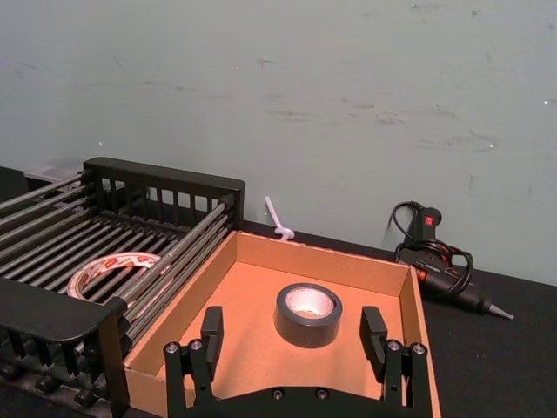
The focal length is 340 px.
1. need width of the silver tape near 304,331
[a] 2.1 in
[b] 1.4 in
[a] 2.1 in
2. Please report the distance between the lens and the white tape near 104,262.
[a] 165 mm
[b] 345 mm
[b] 345 mm
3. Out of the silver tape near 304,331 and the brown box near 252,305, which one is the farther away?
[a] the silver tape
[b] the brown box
[b] the brown box
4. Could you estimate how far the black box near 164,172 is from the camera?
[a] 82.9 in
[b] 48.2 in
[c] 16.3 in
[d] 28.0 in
[c] 16.3 in
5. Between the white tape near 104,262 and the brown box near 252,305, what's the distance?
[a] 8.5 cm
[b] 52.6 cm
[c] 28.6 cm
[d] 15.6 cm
[d] 15.6 cm
